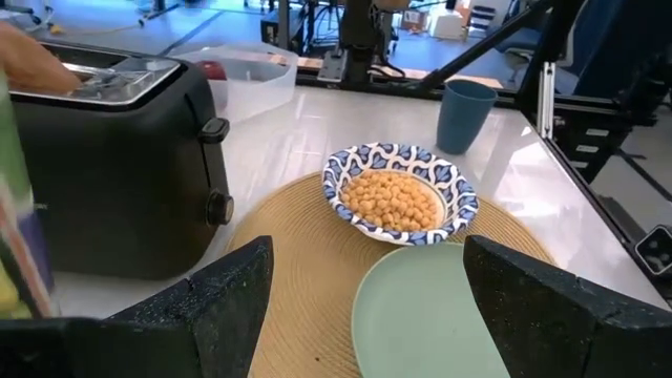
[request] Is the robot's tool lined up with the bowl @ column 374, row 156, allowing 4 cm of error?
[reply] Nope
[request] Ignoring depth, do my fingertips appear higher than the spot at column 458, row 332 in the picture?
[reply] Yep
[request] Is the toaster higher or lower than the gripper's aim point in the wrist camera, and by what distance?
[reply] 1.2 cm up
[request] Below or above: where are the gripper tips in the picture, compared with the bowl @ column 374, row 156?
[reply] Below
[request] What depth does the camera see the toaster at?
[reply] ~22.9 cm
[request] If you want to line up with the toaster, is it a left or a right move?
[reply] Left
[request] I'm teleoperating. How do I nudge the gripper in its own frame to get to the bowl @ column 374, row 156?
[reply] 3.8 cm right, 6.1 cm down, 37.3 cm forward
